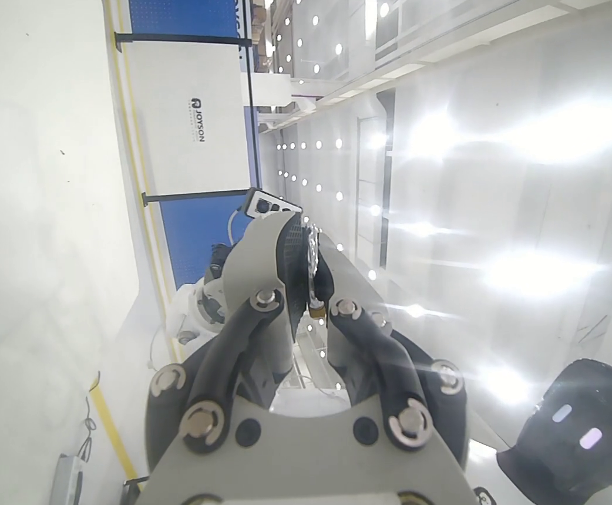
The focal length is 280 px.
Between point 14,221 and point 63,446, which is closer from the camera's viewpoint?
point 14,221

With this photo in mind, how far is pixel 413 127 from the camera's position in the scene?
476.7 centimetres

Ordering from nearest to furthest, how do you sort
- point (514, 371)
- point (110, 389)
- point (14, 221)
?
point (14, 221) < point (110, 389) < point (514, 371)

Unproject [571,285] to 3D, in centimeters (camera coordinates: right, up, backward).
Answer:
(335.3, -43.2, -329.4)

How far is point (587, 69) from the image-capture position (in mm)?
2754

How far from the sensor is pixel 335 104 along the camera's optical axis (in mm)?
6292

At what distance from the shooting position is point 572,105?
2.961 metres

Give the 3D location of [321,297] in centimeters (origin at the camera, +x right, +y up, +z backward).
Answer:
(0.6, -1.8, -11.7)

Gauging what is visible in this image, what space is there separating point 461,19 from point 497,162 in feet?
6.695

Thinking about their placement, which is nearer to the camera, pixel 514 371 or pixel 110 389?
pixel 110 389

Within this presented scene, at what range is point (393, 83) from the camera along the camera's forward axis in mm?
4977

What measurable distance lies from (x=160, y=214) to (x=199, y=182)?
49.9 cm

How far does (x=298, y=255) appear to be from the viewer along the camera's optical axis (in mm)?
118

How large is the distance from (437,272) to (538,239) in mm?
1577

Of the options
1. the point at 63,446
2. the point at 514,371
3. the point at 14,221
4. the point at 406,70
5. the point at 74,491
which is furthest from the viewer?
the point at 406,70

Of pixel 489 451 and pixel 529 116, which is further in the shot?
pixel 529 116

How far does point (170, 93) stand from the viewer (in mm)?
2362

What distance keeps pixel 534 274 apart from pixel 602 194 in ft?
4.067

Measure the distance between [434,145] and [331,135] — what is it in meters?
2.818

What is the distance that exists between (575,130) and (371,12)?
3.917 meters

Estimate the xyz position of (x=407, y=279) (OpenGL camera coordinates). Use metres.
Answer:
(1.956, -0.524, -5.339)

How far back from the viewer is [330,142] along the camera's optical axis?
6642 mm

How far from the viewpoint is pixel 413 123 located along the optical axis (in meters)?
4.757
